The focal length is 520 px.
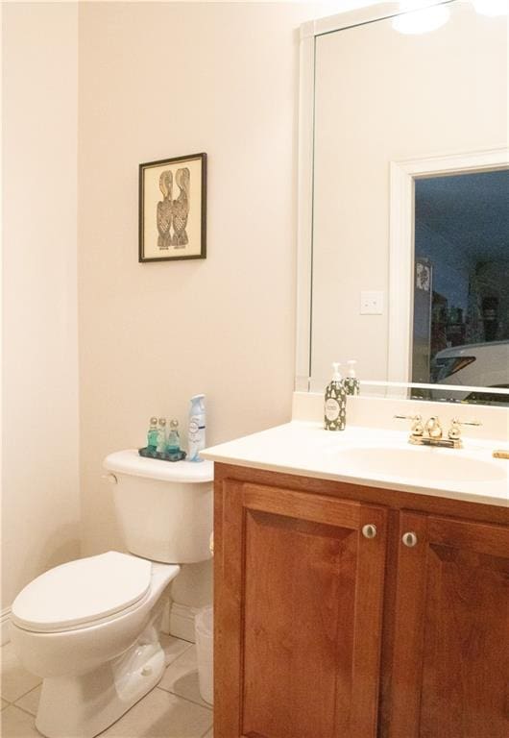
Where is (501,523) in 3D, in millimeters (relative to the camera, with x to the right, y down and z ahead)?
(445, 277, 935)

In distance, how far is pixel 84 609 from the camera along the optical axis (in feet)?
4.43

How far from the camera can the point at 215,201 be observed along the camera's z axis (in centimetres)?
179

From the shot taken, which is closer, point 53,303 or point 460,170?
point 460,170

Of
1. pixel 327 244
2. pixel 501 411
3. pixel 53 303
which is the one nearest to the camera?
pixel 501 411

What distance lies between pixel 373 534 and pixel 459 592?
18 centimetres

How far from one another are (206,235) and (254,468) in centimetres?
96

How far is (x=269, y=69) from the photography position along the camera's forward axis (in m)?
1.67

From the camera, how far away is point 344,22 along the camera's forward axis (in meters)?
1.56

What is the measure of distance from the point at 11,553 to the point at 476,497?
167 centimetres

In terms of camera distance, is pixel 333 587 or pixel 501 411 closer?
pixel 333 587

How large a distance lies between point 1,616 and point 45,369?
2.99 feet

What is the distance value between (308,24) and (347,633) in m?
1.69

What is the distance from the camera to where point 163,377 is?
1929 mm

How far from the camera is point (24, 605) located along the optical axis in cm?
137

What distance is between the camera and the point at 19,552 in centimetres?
193

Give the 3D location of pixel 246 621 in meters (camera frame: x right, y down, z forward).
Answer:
(-0.02, 0.58, 1.20)

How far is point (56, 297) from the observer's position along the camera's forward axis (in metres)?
2.04

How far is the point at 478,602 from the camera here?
0.96m

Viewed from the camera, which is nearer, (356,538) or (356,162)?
(356,538)

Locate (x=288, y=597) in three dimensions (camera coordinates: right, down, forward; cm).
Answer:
(7, 50, 114)

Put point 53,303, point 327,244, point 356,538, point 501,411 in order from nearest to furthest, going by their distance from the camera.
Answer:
point 356,538 < point 501,411 < point 327,244 < point 53,303

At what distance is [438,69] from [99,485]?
187 centimetres
